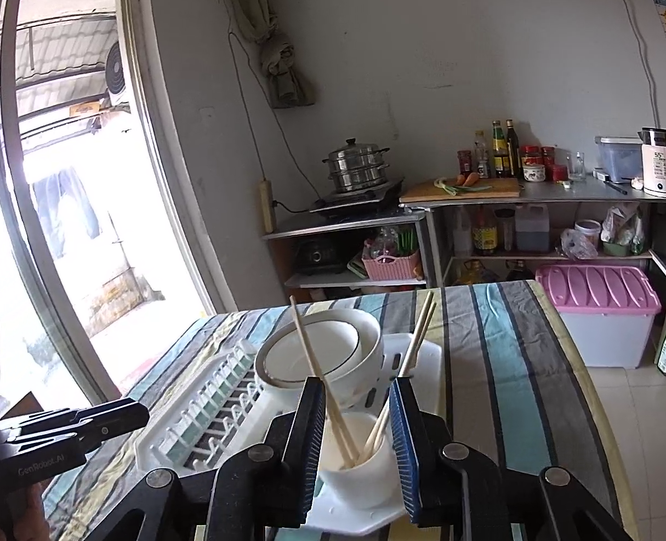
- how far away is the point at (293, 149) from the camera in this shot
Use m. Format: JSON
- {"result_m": 1.79}
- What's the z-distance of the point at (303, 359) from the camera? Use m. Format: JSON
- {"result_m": 0.42}
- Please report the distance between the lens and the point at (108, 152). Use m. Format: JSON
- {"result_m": 2.51}
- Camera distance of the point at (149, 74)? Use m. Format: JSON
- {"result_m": 1.05}
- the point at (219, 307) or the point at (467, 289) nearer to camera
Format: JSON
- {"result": "point at (467, 289)"}
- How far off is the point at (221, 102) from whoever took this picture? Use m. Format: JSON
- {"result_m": 1.29}
